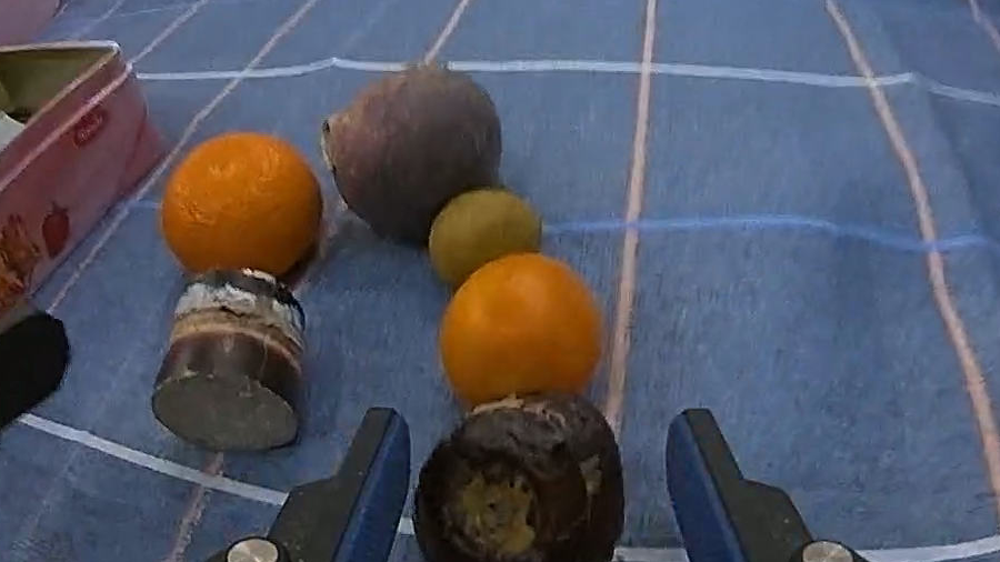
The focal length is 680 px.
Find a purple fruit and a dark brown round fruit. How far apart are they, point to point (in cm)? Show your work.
Purple fruit: pixel (417, 138), depth ≈ 16.7 cm
Dark brown round fruit: pixel (522, 493), depth ≈ 10.9 cm
Gap in the image plane ≈ 7.3 cm
Depth gap = 16.7 - 10.9 = 5.8 cm
Straight-line distance = sqrt(gap in the image plane^2 + depth gap^2) = sqrt(7.3^2 + 5.8^2) = 9.3 cm
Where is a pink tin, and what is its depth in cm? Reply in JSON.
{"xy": [78, 148], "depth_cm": 19.9}
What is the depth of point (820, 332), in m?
0.154
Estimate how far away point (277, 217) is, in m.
0.170
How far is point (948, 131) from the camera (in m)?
0.210
